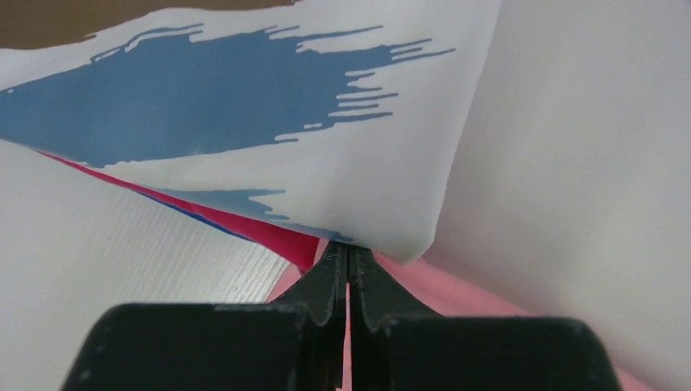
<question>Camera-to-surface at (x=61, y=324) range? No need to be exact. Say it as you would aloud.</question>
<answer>eight inches</answer>
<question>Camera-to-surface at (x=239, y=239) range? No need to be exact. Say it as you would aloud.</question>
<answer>eight inches</answer>
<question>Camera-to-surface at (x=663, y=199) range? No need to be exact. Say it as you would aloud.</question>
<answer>eight inches</answer>
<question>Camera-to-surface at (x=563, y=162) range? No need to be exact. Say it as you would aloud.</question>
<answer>eight inches</answer>
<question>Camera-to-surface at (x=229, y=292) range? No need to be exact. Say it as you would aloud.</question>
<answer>eight inches</answer>
